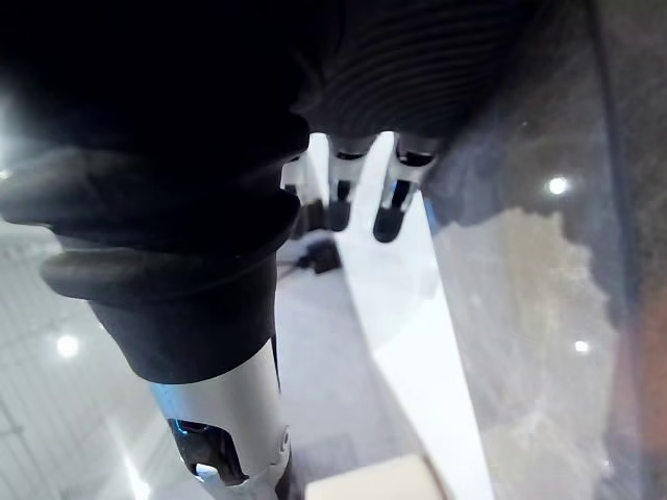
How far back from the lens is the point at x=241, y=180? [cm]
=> I'd estimate 5.7cm.
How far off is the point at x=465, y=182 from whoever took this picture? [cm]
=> It's roughly 13.2cm from the lens.
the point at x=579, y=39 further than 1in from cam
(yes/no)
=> Yes.
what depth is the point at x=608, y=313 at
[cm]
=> Approximately 9.6cm.
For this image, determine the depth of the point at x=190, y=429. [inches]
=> Roughly 3.2in from the viewpoint.
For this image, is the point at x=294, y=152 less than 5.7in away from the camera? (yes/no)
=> Yes.
